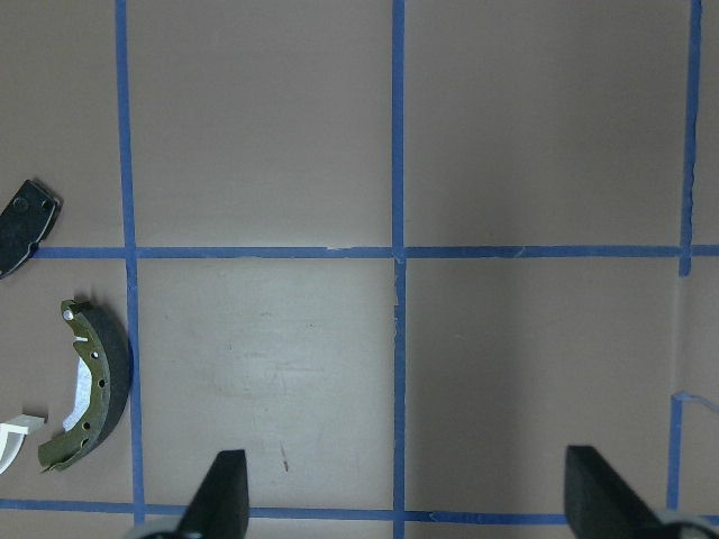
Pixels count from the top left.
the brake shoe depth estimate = 46.5 centimetres
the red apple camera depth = not in frame
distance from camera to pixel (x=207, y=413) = 48.7 centimetres
